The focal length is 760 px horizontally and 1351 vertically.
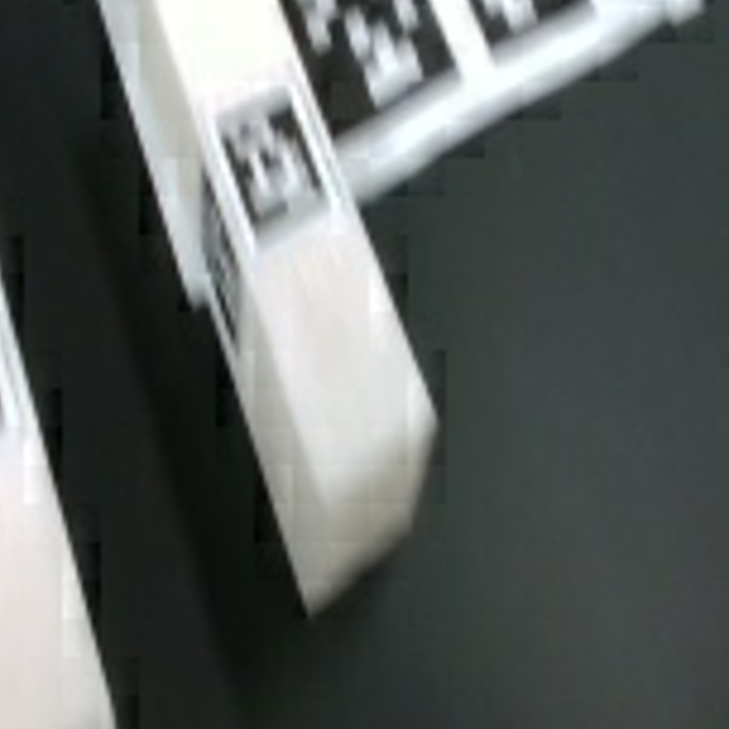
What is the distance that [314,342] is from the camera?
0.172 metres

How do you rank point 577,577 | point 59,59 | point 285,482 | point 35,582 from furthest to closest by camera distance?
point 59,59
point 577,577
point 285,482
point 35,582

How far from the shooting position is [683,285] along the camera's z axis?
24.1cm

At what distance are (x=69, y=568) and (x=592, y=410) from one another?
143 mm

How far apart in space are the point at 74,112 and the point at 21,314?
0.132 ft

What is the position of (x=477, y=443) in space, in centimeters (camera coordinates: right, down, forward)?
(3.1, 1.2, 20.7)

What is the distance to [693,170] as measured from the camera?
10.17 inches

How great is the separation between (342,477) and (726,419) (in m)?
0.131

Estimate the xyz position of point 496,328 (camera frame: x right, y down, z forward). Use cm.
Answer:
(3.9, -0.6, 22.2)

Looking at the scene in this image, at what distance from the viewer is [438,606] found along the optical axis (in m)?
0.190

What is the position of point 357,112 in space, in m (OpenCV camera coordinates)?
(-0.002, -0.044, 0.238)

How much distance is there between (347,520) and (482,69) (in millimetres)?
122

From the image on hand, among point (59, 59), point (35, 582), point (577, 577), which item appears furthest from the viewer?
point (59, 59)

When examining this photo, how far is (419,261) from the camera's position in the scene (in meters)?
0.224

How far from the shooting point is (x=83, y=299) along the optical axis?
19.9cm

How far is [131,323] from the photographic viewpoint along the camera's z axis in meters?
0.200

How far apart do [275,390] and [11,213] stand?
84 millimetres

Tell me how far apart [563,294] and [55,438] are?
0.145m

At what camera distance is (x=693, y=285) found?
9.51 inches

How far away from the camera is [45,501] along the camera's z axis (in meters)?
0.149

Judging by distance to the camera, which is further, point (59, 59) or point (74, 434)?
point (59, 59)

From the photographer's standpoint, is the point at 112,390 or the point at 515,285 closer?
the point at 112,390

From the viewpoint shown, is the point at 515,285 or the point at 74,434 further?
the point at 515,285
